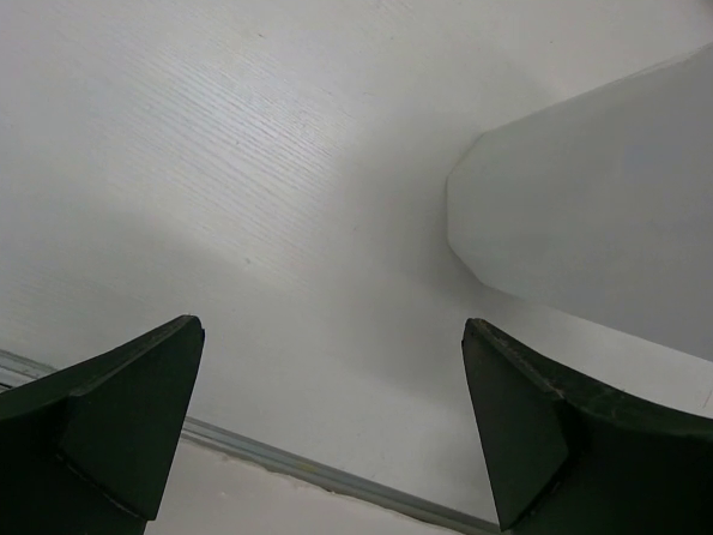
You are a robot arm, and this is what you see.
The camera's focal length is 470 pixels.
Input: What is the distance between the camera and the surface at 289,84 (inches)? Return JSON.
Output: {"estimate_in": 14.9}
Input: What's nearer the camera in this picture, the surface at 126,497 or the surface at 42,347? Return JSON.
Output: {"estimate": "surface at 126,497"}
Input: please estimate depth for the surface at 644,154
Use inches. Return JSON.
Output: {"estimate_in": 9.9}
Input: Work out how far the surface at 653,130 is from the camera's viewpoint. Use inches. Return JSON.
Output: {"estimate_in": 9.8}
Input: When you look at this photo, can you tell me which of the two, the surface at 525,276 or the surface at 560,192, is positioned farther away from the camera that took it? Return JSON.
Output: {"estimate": "surface at 525,276"}
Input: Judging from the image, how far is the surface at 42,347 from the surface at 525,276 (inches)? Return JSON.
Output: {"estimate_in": 14.1}
